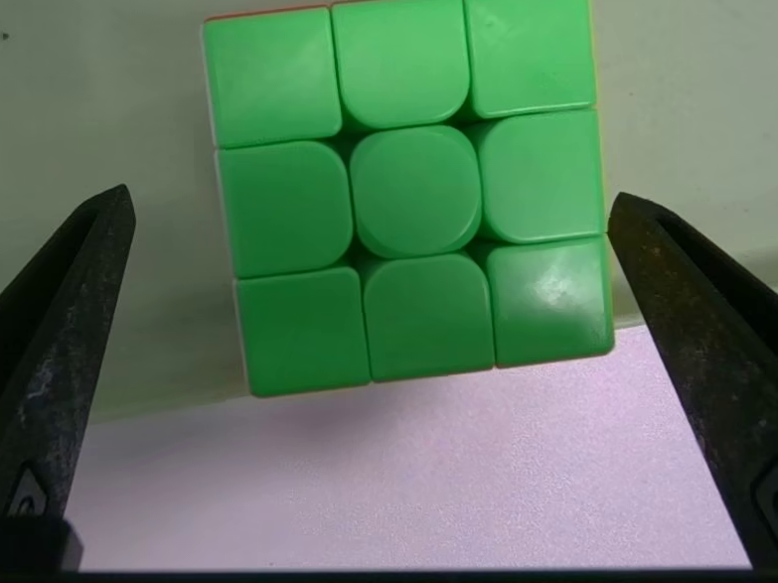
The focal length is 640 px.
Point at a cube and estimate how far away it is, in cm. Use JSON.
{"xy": [397, 33], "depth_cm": 9.4}
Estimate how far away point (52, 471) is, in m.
0.082
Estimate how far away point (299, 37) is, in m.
0.094
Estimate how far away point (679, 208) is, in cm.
15.6
